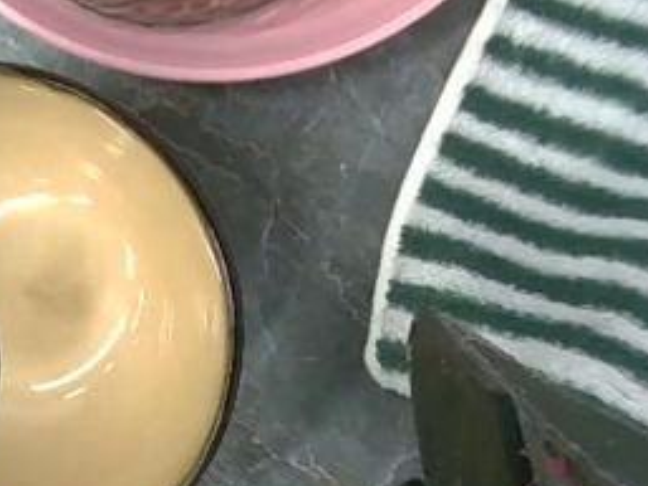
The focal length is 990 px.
Operator: In terms of distance to the camera, which is greater: the spot at pixel (417, 361) or the spot at pixel (402, 217)?
Robot: The spot at pixel (402, 217).
Operator: Find the real distance, not the image one, between the spot at pixel (39, 147) and the spot at pixel (515, 285).
Robot: About 13.4cm.
Operator: Roughly how far is the spot at pixel (427, 107) from the spot at pixel (402, 217) in the actual scene?
Robot: 3.5cm or so.
Operator: What's the distance from my viewpoint to the spot at pixel (39, 147)?
Robot: The depth is 25.7cm.
Operator: What depth does the camera see the spot at pixel (427, 107) at?
Robot: I'd estimate 29.6cm.
Operator: How far away does the spot at pixel (515, 285) sit from the point where this was shot?
Robot: 27.5cm, roughly.
Operator: what is distance between the spot at pixel (182, 51) and the spot at pixel (417, 361)
Robot: Looks like 14.7cm.
